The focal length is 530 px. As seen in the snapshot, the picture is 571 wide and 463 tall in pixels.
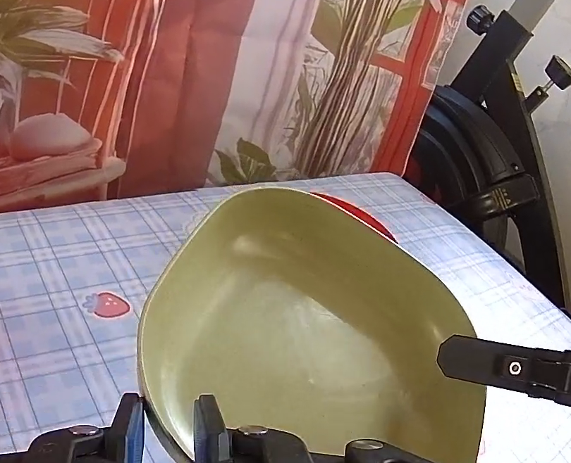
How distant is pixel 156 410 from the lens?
140 millimetres

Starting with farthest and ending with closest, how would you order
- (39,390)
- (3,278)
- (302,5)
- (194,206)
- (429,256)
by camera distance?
(302,5) > (429,256) > (194,206) > (3,278) > (39,390)

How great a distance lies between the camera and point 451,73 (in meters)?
0.93

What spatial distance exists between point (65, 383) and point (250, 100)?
438mm

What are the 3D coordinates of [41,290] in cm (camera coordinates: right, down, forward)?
(-16.3, 3.9, 32.7)

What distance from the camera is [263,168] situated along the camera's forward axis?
0.71 metres

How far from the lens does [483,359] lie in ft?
0.67

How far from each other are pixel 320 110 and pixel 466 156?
13.61 inches

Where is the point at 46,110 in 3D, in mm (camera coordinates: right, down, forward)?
(-227, -124, 468)

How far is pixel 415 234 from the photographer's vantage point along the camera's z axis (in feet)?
1.86

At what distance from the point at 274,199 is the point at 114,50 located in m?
0.34

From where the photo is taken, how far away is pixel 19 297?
0.32 m

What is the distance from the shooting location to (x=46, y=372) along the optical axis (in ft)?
0.90

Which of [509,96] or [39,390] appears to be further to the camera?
[509,96]

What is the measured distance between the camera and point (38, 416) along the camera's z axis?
250 millimetres

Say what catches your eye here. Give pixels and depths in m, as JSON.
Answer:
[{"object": "exercise bike", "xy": [528, 122], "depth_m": 0.820}, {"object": "green plate", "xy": [301, 339], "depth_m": 0.211}]

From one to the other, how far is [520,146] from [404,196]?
13.66 inches

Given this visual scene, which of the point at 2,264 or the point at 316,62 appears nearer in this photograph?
the point at 2,264
